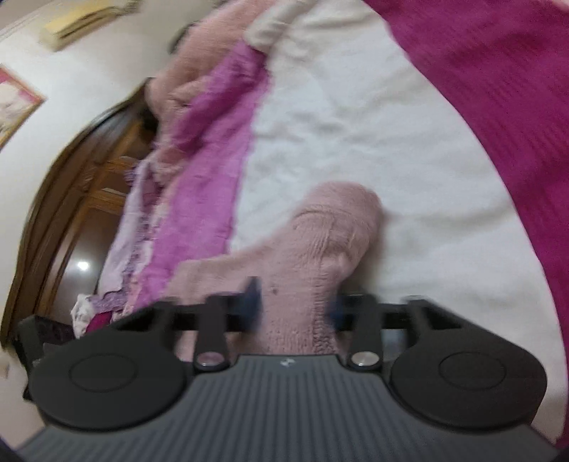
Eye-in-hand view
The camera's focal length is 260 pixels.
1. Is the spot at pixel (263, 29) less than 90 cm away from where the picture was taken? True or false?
true
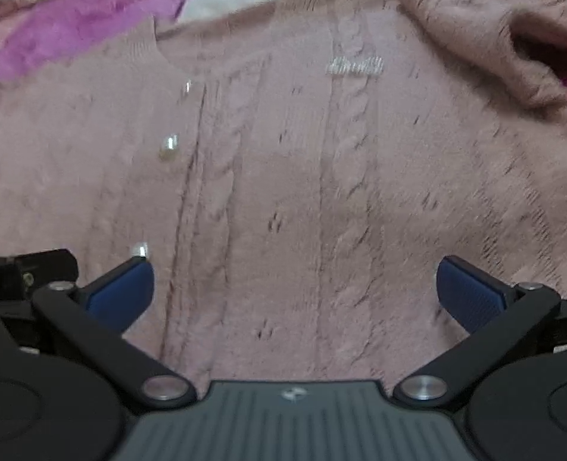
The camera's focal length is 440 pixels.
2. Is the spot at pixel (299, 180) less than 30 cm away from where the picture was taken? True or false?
true
